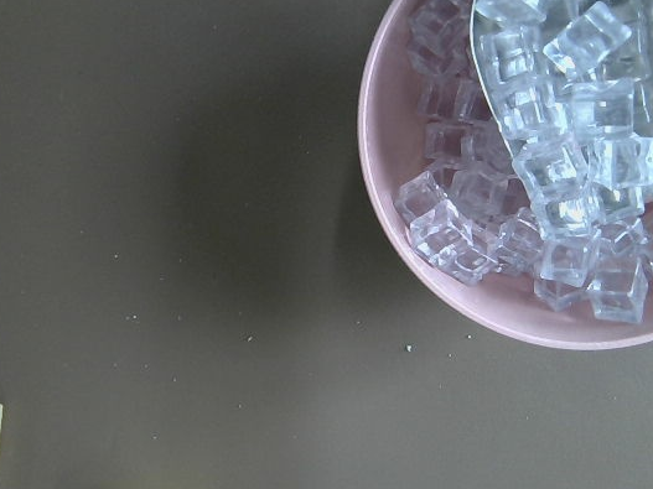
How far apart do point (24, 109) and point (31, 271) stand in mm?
102

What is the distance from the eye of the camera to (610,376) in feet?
1.166

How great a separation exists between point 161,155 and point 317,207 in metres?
0.102

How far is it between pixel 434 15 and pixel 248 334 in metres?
0.213

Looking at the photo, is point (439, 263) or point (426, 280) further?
point (439, 263)

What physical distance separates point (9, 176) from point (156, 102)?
0.105 m

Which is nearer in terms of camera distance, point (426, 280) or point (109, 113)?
point (426, 280)

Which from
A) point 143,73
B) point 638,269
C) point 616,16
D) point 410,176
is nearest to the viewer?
point 616,16

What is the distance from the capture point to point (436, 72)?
29.9cm

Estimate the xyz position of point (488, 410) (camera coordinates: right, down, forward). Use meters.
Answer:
(0.101, 0.103, 0.359)

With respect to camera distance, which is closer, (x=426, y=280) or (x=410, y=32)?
(x=426, y=280)

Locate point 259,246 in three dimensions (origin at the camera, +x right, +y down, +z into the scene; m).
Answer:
(-0.042, 0.001, 0.355)

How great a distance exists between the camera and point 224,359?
0.362 m

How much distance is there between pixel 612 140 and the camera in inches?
9.80

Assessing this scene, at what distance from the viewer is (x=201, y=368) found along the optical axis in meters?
0.363

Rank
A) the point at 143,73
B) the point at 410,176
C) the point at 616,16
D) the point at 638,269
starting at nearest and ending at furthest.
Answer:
the point at 616,16 < the point at 638,269 < the point at 410,176 < the point at 143,73

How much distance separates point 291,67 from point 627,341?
23.2 centimetres

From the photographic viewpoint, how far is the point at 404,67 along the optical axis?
30.1cm

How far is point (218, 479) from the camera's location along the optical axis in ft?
1.212

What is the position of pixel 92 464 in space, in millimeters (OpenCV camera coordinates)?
(-151, 142, 371)

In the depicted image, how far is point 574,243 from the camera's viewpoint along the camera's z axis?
27.2 cm

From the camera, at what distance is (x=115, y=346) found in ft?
1.193

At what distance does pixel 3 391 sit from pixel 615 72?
1.295 feet
